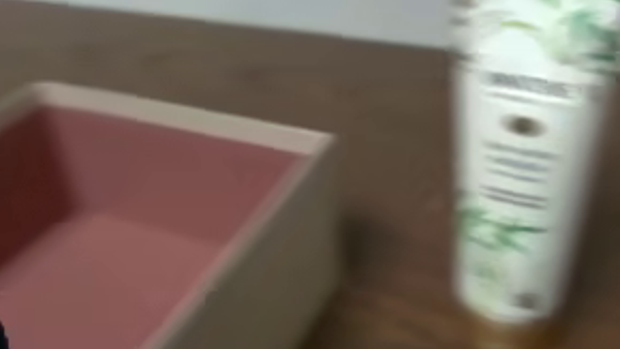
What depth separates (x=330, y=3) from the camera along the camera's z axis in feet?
2.153

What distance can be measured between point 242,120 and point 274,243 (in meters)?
0.086

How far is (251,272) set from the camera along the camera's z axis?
286 millimetres

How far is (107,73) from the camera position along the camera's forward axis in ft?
2.079

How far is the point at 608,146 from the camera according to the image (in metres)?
0.480

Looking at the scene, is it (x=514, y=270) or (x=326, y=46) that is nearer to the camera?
(x=514, y=270)

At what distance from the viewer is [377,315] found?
1.193ft

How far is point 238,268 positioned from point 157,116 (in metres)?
0.143

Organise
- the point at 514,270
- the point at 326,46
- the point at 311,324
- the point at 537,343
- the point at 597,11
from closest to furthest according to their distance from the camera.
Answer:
the point at 597,11, the point at 514,270, the point at 537,343, the point at 311,324, the point at 326,46

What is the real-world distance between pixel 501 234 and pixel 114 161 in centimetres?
23.8

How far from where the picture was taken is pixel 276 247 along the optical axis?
0.305 metres

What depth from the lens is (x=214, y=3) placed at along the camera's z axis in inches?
28.20

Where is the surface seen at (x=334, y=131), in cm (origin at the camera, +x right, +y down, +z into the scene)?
(1.9, -3.3, 52.2)

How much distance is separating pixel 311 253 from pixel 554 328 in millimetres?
125

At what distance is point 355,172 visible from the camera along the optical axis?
18.73 inches

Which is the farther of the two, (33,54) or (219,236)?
(33,54)

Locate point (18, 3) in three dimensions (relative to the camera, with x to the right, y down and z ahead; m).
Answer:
(-0.343, -0.203, 0.817)

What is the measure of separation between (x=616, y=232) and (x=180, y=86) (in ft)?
1.216

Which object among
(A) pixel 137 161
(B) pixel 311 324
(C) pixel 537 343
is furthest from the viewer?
(A) pixel 137 161

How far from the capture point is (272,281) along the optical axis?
30.7cm

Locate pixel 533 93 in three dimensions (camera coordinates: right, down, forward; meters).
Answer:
(0.086, -0.031, 0.260)

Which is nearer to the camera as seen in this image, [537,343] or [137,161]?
[537,343]

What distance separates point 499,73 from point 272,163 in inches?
5.39
